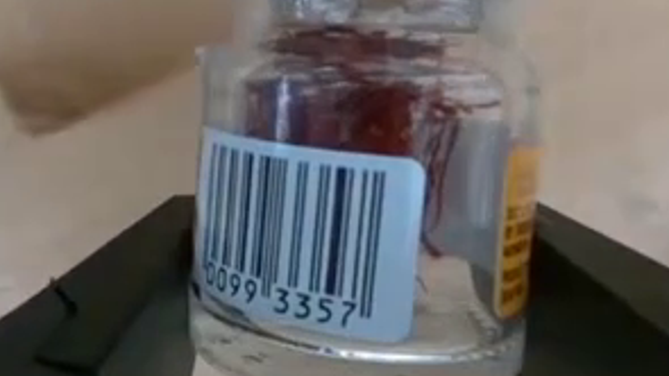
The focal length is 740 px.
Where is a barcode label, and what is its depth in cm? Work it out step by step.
Pixel: (309, 214)
Edges: (293, 324), (319, 149)
Apparent size = √((319 - 293)² + (324 - 149)²) = 177 px
True size ≈ 1.8 cm
Distance from the camera = focal length × true size / apparent size = 740 × 1.8 / 177 = 7.5 cm
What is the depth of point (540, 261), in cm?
8.5
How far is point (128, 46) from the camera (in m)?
0.13
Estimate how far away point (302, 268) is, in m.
0.07
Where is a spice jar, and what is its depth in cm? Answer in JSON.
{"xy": [370, 123], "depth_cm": 7.5}
